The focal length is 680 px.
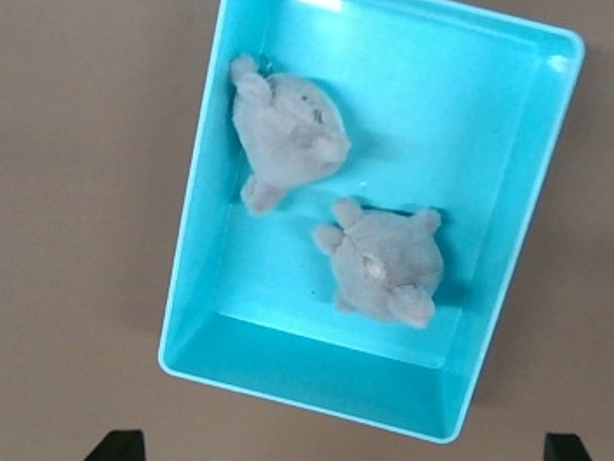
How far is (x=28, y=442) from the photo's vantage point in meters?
0.711

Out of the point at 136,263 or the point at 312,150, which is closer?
the point at 312,150

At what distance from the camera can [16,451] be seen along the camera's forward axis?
716mm

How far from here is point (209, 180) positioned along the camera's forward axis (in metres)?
0.530

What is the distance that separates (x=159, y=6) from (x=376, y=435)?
434mm

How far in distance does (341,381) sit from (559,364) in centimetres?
20.4

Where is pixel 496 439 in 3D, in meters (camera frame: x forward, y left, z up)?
(0.632, -0.182, -0.200)

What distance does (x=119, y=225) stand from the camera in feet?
2.061

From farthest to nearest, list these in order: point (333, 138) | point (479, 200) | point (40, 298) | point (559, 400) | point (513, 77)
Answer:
point (40, 298) > point (559, 400) > point (479, 200) > point (513, 77) > point (333, 138)

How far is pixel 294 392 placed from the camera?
0.547 metres

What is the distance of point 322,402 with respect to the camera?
0.541 meters

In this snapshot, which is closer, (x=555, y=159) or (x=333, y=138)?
(x=333, y=138)

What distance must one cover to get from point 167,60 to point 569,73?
0.327 m

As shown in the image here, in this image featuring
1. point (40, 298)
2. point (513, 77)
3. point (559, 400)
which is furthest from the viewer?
point (40, 298)

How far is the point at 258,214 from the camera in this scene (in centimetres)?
55.7

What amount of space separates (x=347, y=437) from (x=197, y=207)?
28.3 centimetres

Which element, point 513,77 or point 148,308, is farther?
point 148,308

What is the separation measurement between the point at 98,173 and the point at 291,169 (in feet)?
0.654

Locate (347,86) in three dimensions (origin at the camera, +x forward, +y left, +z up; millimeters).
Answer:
(560, -34, 120)

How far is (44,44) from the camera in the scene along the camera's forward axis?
1.938 feet

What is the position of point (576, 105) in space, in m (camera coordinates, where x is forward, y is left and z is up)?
(0.533, -0.223, 0.104)

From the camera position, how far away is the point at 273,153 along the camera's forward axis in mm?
505

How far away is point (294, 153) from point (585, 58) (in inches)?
9.78
